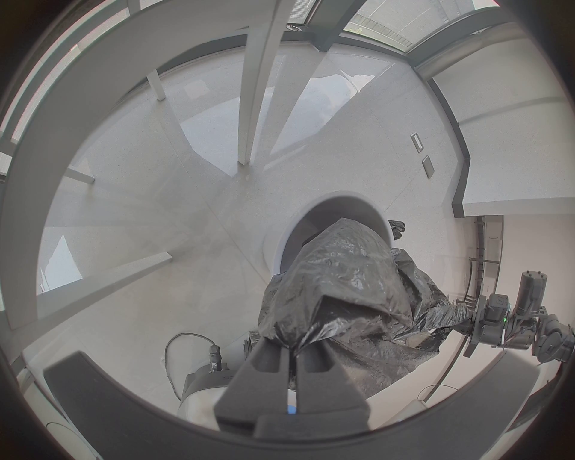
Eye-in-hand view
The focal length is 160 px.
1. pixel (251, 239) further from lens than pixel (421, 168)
no
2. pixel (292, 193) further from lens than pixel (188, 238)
yes
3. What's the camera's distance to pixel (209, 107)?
35.9cm or so.
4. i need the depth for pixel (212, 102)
Looks like 36.0cm.
